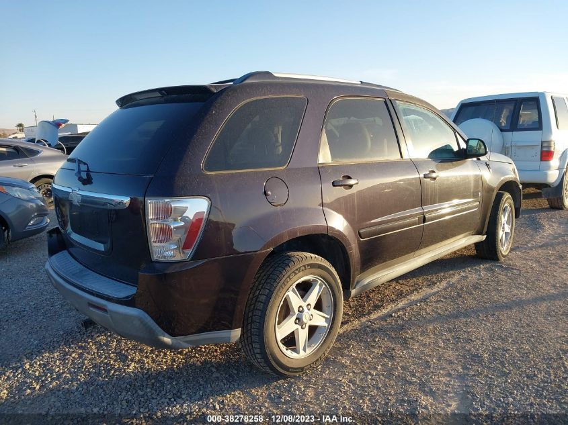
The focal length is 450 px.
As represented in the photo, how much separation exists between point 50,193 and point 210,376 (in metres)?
7.09

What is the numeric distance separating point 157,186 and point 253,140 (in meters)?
0.65

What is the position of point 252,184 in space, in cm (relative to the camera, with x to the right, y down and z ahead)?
(-18, -16, 248)

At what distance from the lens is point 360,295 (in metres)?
4.04

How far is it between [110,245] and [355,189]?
5.19 ft

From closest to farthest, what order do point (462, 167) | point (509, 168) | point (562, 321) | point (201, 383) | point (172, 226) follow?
point (172, 226)
point (201, 383)
point (562, 321)
point (462, 167)
point (509, 168)

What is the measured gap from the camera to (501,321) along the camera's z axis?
344 centimetres

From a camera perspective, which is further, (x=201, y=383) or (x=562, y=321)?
(x=562, y=321)

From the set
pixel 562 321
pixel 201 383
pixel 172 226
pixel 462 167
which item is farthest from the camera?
pixel 462 167

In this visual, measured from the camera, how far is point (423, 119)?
158 inches

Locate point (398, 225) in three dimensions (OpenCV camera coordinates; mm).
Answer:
(865, 97, 3385)

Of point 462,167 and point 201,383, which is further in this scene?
point 462,167

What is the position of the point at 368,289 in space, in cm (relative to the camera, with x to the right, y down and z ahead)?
(61, 56, 324)

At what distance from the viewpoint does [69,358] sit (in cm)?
300

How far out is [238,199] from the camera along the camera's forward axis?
7.89 feet

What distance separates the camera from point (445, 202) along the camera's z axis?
3875mm

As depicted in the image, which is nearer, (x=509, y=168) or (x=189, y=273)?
(x=189, y=273)

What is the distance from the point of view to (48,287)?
14.1 ft

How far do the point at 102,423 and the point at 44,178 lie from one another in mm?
7208

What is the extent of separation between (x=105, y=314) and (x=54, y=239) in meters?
1.11

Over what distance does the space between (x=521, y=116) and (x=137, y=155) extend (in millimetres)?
6739

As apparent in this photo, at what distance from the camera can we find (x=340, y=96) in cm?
318

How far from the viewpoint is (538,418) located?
234 cm
